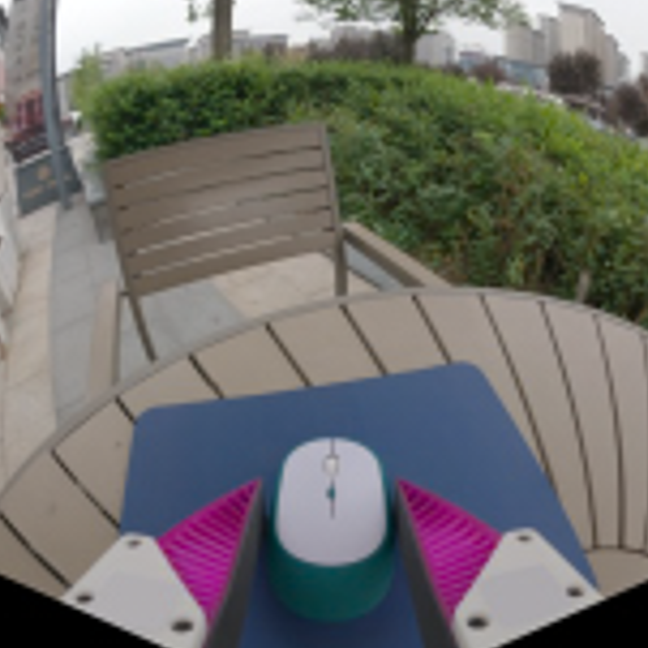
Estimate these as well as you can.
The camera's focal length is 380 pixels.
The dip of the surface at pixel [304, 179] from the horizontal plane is 68 deg.
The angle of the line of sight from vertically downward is 53 deg.
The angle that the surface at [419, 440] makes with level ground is 2 deg.
